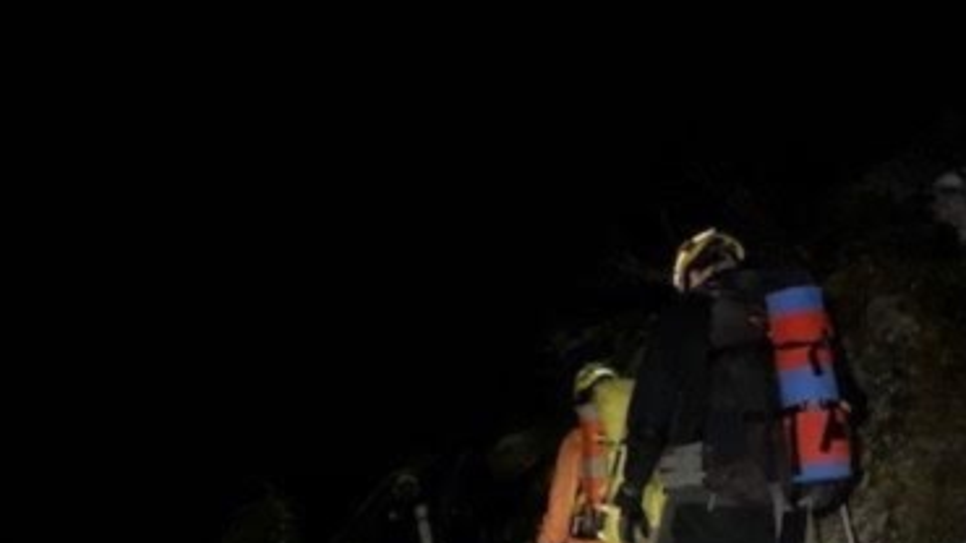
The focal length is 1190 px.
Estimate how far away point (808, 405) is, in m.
3.591
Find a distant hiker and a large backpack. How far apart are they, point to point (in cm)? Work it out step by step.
Distant hiker: at (719, 510), depth ≈ 364.4 cm
Large backpack: at (774, 392), depth ≈ 360.6 cm
Gap across the image ≈ 39.3 cm
Depth gap = 364.4 - 360.6 = 3.8 cm
Straight-line distance = √(gap across the image² + depth gap²) = √(39.3² + 3.8²) = 39.5 cm
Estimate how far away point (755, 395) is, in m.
3.608
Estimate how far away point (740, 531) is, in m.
3.632
